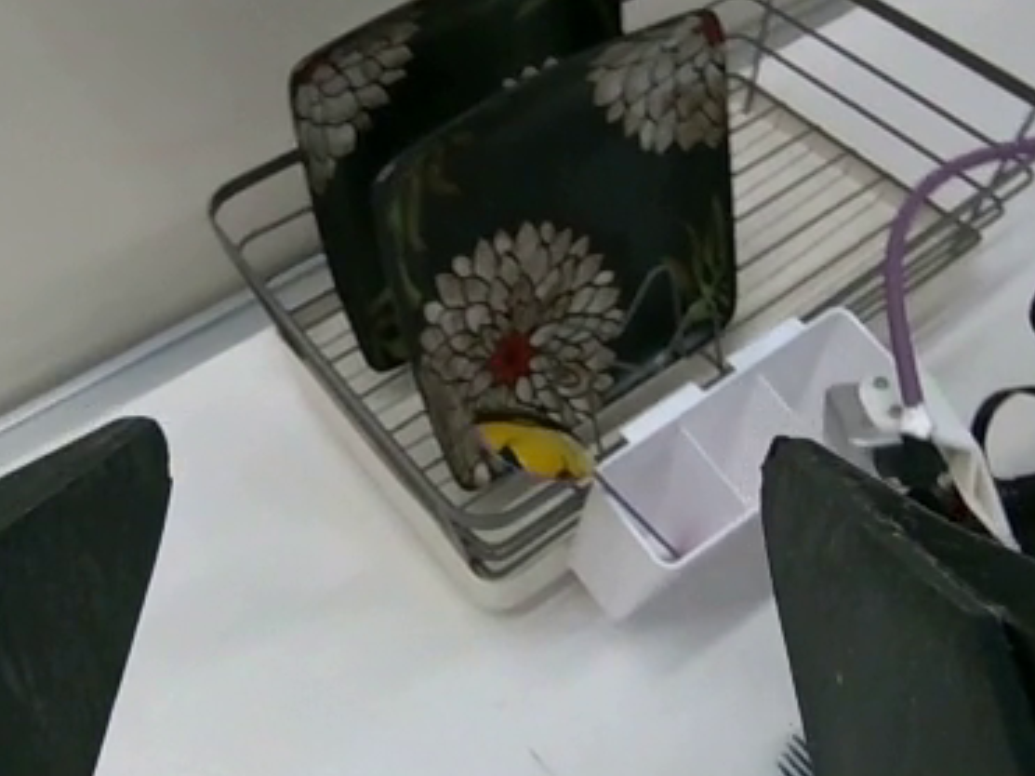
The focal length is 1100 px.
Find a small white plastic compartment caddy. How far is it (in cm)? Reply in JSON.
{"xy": [673, 509], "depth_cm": 47.1}
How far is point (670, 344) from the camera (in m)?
0.592
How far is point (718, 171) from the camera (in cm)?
55.1
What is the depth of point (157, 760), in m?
0.518
